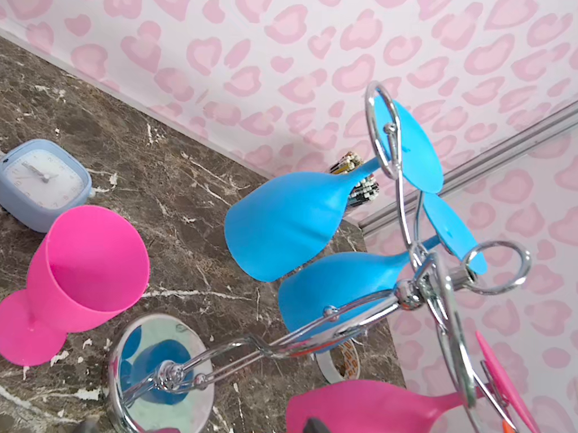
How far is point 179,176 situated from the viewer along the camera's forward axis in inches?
24.09

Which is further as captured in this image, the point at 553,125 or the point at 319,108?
the point at 553,125

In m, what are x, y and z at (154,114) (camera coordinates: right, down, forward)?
(-0.237, -0.168, 0.631)

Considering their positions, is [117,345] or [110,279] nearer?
[110,279]

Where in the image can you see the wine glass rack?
(179, 416)

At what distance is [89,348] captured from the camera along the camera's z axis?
14.83 inches

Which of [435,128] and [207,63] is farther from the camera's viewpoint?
[435,128]

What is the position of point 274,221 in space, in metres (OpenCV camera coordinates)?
(-0.016, 0.004, 0.332)

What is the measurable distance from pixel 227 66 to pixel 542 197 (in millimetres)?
673

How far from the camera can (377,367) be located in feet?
2.644

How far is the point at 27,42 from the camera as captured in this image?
48.8cm

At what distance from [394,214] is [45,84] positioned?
851 millimetres

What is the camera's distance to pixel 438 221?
34.5 cm

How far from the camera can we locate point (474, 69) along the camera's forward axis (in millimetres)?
765

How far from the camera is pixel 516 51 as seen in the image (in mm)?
756

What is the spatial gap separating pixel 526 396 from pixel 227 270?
0.605 metres

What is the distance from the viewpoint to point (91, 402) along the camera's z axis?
35.3 cm

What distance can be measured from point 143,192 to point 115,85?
0.201 m
